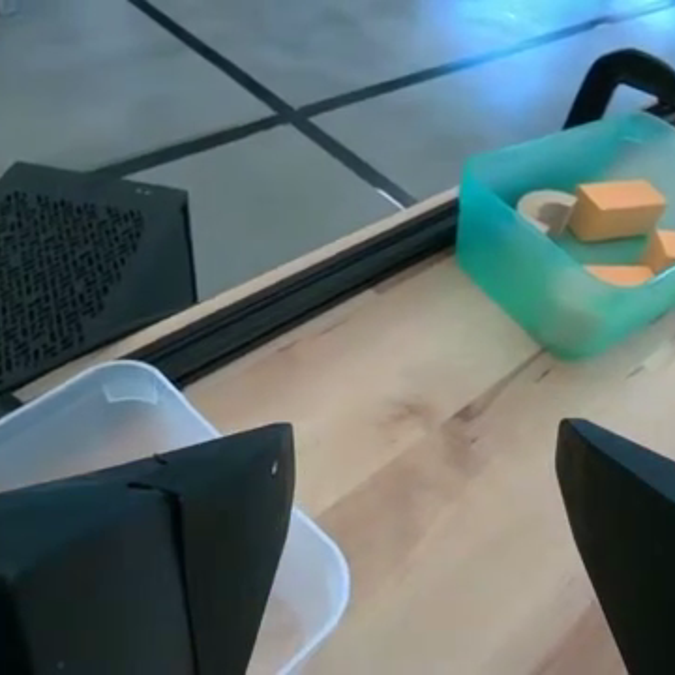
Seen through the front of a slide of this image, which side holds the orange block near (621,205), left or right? Right.
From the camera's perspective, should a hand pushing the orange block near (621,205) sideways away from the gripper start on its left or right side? Left.
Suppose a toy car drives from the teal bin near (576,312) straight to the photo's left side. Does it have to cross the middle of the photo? Yes.
